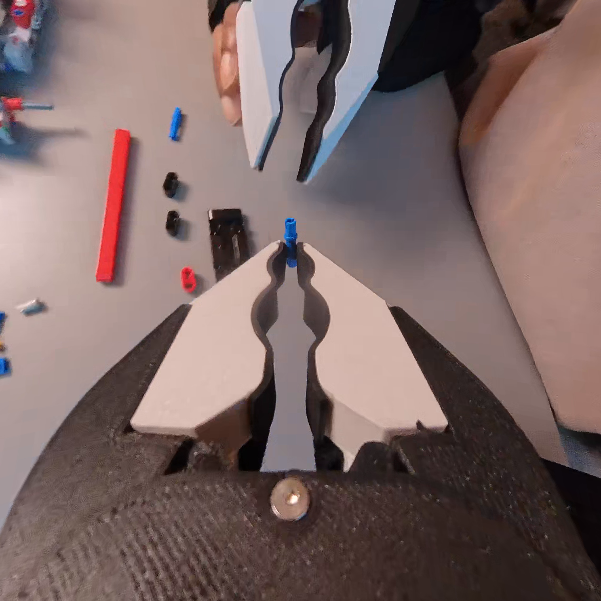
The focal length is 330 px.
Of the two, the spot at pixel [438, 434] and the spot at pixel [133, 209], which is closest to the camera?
the spot at pixel [438, 434]
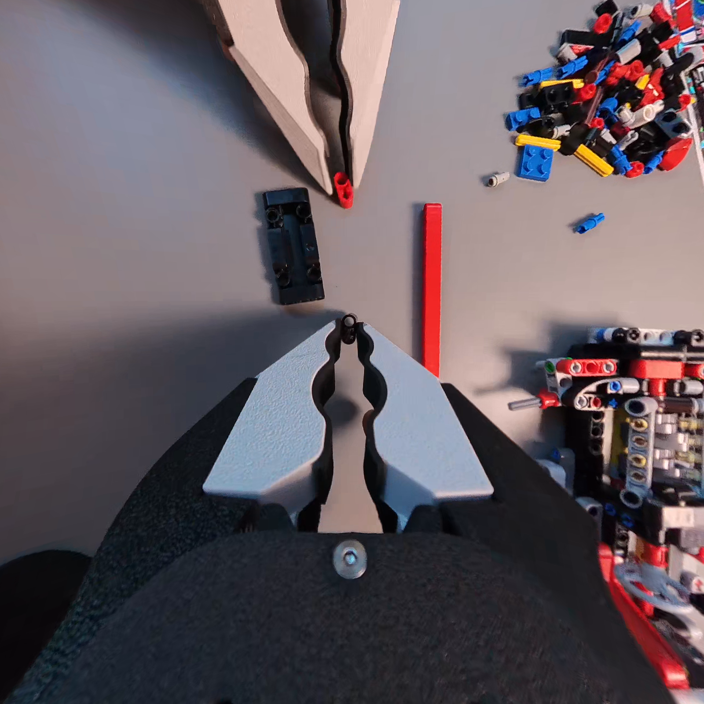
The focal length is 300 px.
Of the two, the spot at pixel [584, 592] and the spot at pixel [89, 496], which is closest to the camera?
the spot at pixel [584, 592]
